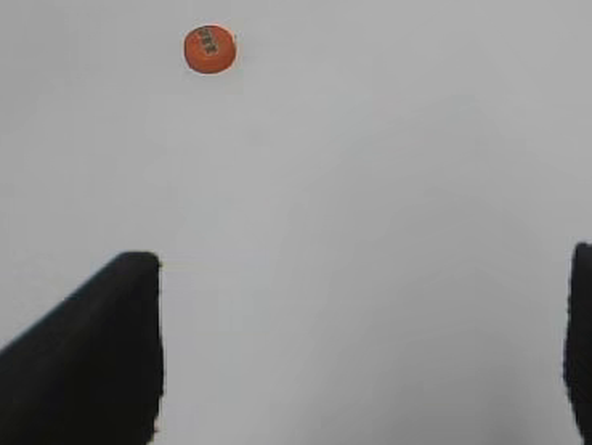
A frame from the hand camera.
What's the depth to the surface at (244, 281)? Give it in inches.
15.6
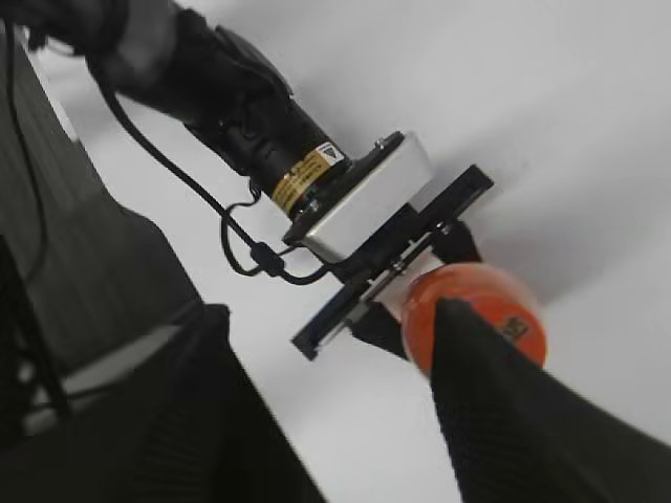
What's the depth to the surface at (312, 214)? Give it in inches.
9.7
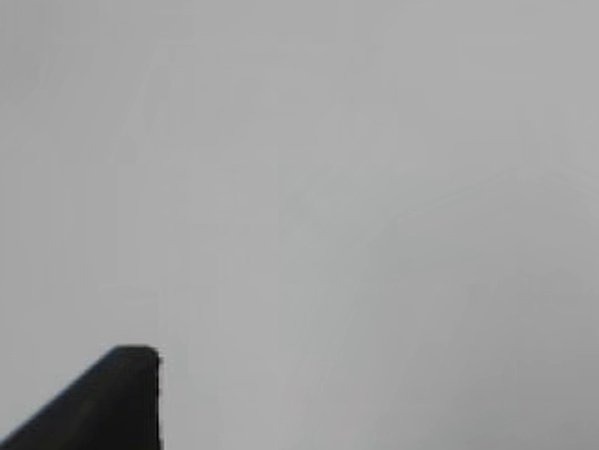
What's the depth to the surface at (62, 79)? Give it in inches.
20.2
